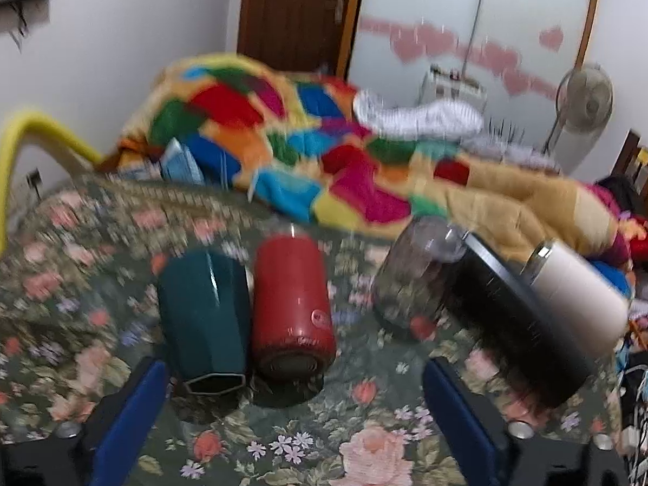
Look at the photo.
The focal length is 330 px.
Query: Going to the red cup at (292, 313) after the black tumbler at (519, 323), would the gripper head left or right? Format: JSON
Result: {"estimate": "left"}
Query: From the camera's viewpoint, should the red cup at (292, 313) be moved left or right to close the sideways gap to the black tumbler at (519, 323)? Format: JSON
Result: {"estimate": "right"}
